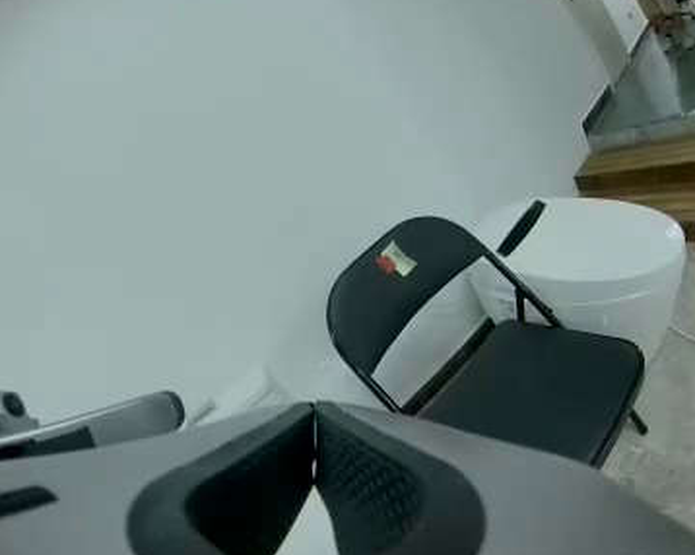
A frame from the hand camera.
Question: Point <563, 148> further away than point <494, 129>? (Y/N)
Answer: Y

Question: Point <78, 383> further away than point <301, 59>? (Y/N)
Answer: N

Question: Point <360, 307> further away than point <299, 12>? (Y/N)
Answer: N

Question: please estimate depth for point <158, 387>
A rough figure will do. Tell me briefly.
Answer: The distance from the camera to point <158, 387> is 81 cm.

Question: How far from point <78, 383> is point <158, 387>? A rough figure will do. Tell me briefly.
Answer: Point <78, 383> lies at a distance from point <158, 387> of about 28 cm.

Question: I want to know how far point <301, 59> is from point <360, 307>. A rough figure will do. Tell me briefly.
Answer: The distance from point <301, 59> to point <360, 307> is 89 cm.

Question: What's the length of the vector from point <299, 12> to point <563, 148>? A rough figure will do. Tell me briefly.
Answer: The vector from point <299, 12> to point <563, 148> has a length of 157 cm.

